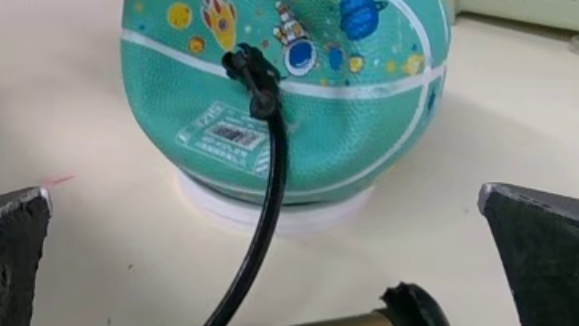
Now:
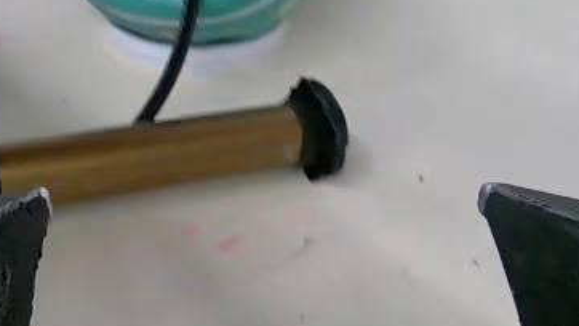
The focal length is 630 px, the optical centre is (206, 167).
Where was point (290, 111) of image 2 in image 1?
[388, 325]
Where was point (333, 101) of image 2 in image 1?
[441, 320]
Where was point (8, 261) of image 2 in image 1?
on the gripper
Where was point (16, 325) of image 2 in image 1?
on the gripper
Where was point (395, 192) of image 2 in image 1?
out of view
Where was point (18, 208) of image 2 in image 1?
on the gripper
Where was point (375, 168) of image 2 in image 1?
out of view
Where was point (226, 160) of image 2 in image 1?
out of view
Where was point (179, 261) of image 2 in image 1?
out of view
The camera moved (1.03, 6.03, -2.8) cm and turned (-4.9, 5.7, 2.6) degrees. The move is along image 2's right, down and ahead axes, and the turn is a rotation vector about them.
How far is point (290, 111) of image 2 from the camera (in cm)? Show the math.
In image 1: (388, 325)
Lens distortion: small
With the camera's turn undone = (388, 325) rotated by (4.9, -5.7, -2.6) degrees = (325, 259)
Disparity in y = 259 − 111 = 148 px
Pixels from centre = 259 − 167 = 92 px
Depth = (focal length × move down − pixels from centre × move ahead) ÷ disparity = (630 × 6.03 − 92 × (-2.8)) ÷ 148 = (3798.9 − (-257.6)) ÷ 148 = 4056.5 ÷ 148 = 27.4 cm
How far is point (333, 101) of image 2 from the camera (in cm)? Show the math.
In image 1: (441, 320)
Lens distortion: small
With the camera's turn undone = (441, 320) rotated by (4.9, -5.7, -2.6) degrees = (374, 251)
Disparity in y = 251 − 101 = 150 px
Pixels from centre = 251 − 167 = 84 px
Depth = (focal length × move down − pixels from centre × move ahead) ÷ disparity = (630 × 6.03 − 84 × (-2.8)) ÷ 150 = (3798.9 − (-235.2)) ÷ 150 = 4034.1 ÷ 150 = 26.9 cm
